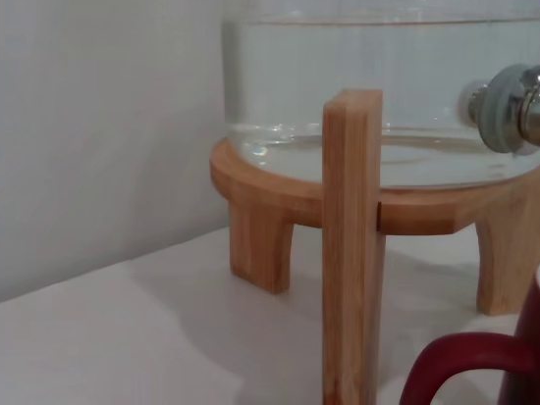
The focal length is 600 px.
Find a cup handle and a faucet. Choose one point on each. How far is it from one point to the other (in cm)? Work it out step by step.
Cup handle: at (452, 362), depth ~ 18.3 cm
Faucet: at (531, 110), depth ~ 21.1 cm
Gap across the image ~ 8.8 cm
Depth gap = 21.1 - 18.3 = 2.8 cm
Straight-line distance = sqrt(gap across the image**2 + depth gap**2) = sqrt(8.8**2 + 2.8**2) = 9.2 cm
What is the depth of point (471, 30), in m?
0.217
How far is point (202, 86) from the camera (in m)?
0.429
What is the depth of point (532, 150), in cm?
22.3
